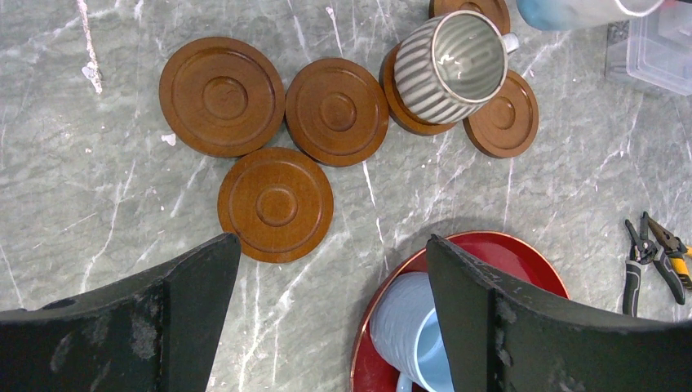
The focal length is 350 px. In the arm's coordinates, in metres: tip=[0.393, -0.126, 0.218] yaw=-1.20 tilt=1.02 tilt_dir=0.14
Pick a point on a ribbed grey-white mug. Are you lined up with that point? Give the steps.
Ribbed grey-white mug: pixel (450, 65)
Going straight down, the gripper lands at: (269, 233)
Error right in the picture ≈ 0.179 m
Error up in the picture ≈ 0.176 m
Picture right, in the arm's axes = (cos(yaw), sin(yaw)) = (cos(-1.20), sin(-1.20)) = (0.362, -0.932)
Picture up, in the arm's axes = (-sin(yaw), cos(yaw)) = (0.932, 0.362)
Move = error right × picture right + error up × picture up = 0.179 × (0.362, -0.932) + 0.176 × (0.932, 0.362) = (0.229, -0.103) m
Goal = tip + move = (0.393, -0.126) + (0.229, -0.103) = (0.622, -0.229) m
Length of the move = √(0.229² + (-0.103)²) = 0.251 m
Lined up (within 0.02 m)? 0.251 ≥ 0.02, so no
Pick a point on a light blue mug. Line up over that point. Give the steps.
Light blue mug: pixel (405, 326)
Going straight down, the gripper lands at: (269, 233)
Error right in the picture ≈ 0.111 m
Error up in the picture ≈ -0.080 m
Picture right, in the arm's axes = (cos(yaw), sin(yaw)) = (cos(-1.20), sin(-1.20)) = (0.362, -0.932)
Picture up, in the arm's axes = (-sin(yaw), cos(yaw)) = (0.932, 0.362)
Move = error right × picture right + error up × picture up = 0.111 × (0.362, -0.932) + (-0.080) × (0.932, 0.362) = (-0.034, -0.132) m
Goal = tip + move = (0.393, -0.126) + (-0.034, -0.132) = (0.359, -0.258) m
Length of the move = √((-0.034)² + (-0.132)²) = 0.136 m
Lined up before the move (within 0.02 m)? 0.136 ≥ 0.02, so no
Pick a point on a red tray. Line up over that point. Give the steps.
Red tray: pixel (503, 251)
Going straight down, the gripper lands at: (269, 233)
Error right in the picture ≈ 0.278 m
Error up in the picture ≈ -0.020 m
Picture right, in the arm's axes = (cos(yaw), sin(yaw)) = (cos(-1.20), sin(-1.20)) = (0.362, -0.932)
Picture up, in the arm's axes = (-sin(yaw), cos(yaw)) = (0.932, 0.362)
Move = error right × picture right + error up × picture up = 0.278 × (0.362, -0.932) + (-0.020) × (0.932, 0.362) = (0.082, -0.266) m
Goal = tip + move = (0.393, -0.126) + (0.082, -0.266) = (0.475, -0.392) m
Length of the move = √(0.082² + (-0.266)²) = 0.278 m
Lined up before the move (within 0.02 m)? 0.278 ≥ 0.02, so no
